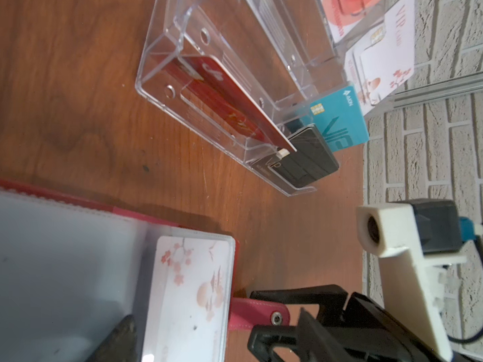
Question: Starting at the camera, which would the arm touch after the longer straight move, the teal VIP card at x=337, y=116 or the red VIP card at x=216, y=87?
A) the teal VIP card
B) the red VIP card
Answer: A) the teal VIP card

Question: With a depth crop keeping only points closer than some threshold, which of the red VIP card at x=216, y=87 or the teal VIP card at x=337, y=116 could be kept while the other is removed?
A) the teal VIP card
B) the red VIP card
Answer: B) the red VIP card

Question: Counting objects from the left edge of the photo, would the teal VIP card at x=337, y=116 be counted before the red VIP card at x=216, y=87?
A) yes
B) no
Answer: B) no

